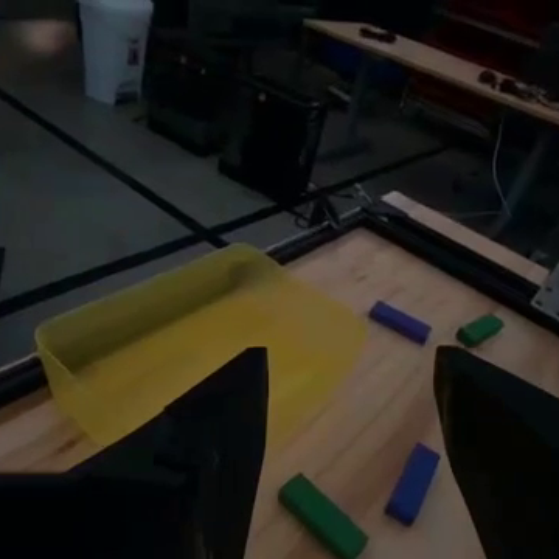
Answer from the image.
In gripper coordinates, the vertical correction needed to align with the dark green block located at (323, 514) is 0.249m down.
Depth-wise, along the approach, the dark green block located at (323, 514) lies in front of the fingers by 0.212m.
